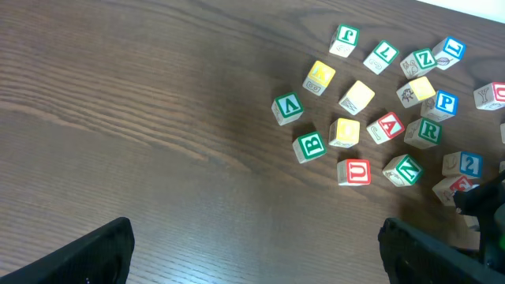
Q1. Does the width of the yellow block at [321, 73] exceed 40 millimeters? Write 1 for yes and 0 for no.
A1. 0

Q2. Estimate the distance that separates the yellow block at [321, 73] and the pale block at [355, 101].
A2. about 59 millimeters

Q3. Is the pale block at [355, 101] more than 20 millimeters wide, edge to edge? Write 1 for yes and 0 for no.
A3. 1

